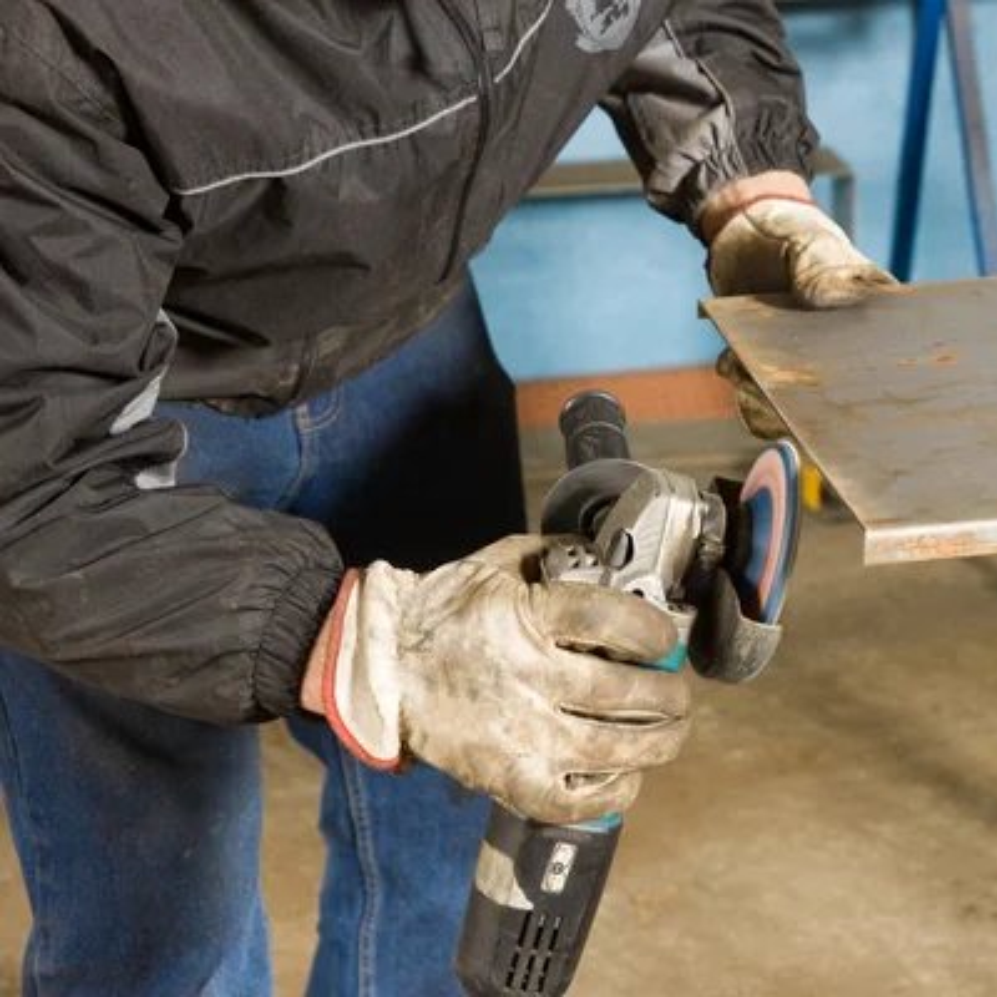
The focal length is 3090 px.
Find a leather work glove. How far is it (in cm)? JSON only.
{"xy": [502, 681], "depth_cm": 187.6}
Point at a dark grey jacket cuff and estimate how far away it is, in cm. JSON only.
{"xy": [292, 641], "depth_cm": 189.4}
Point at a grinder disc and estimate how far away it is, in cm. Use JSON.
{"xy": [771, 532], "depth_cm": 191.3}
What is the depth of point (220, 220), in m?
1.899
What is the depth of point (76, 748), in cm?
216.5
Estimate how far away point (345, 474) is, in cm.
228.7
